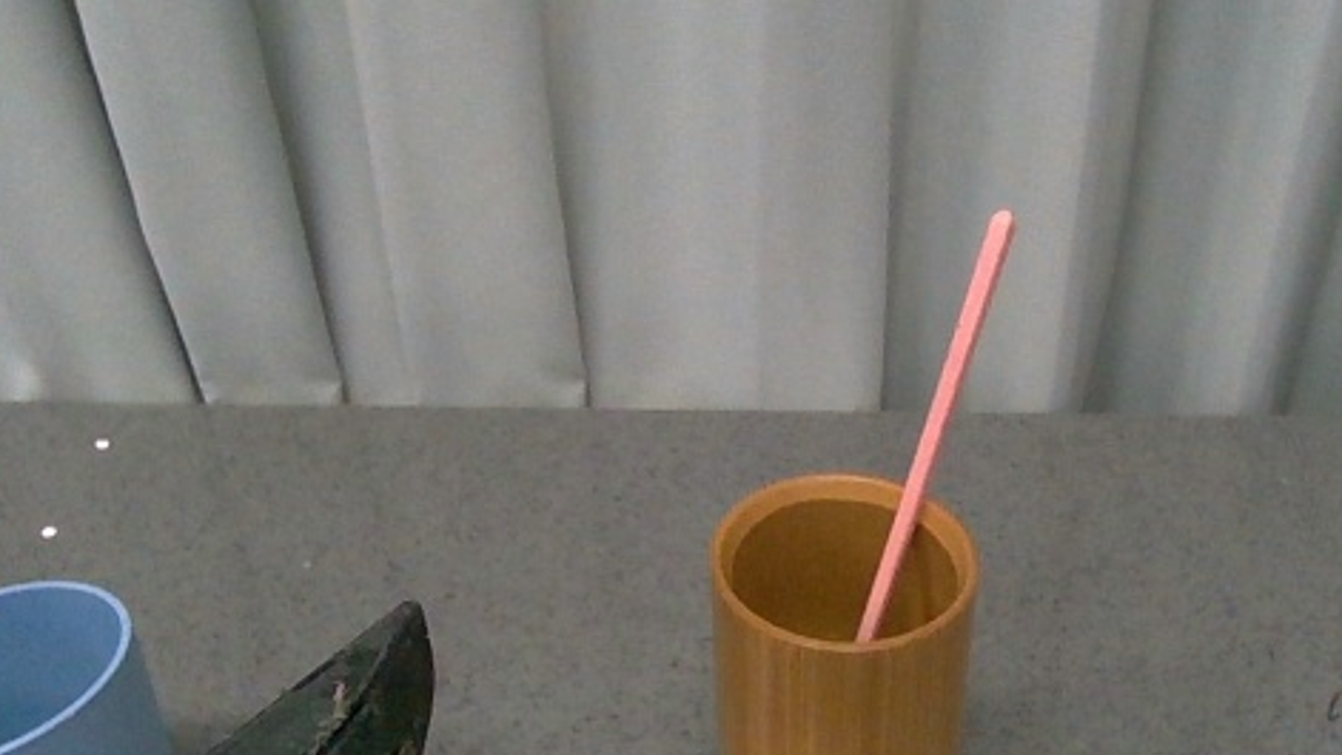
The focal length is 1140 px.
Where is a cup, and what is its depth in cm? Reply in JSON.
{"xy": [841, 733], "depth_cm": 33.2}
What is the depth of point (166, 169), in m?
0.573
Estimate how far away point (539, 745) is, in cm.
44.7
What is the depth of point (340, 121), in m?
0.590
